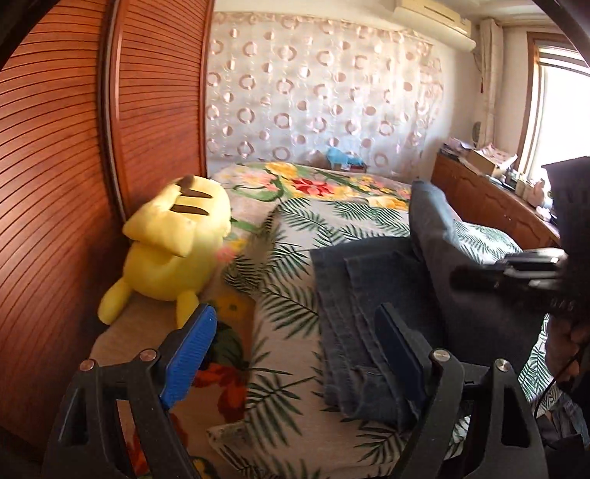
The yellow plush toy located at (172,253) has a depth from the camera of 41.0 cm.
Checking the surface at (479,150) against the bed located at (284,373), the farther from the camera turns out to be the surface at (479,150).
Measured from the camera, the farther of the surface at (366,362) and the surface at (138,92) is the surface at (138,92).
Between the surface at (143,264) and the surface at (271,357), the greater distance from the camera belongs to the surface at (143,264).
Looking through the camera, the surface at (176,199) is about 54.2 cm away.
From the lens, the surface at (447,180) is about 185.1 cm away.
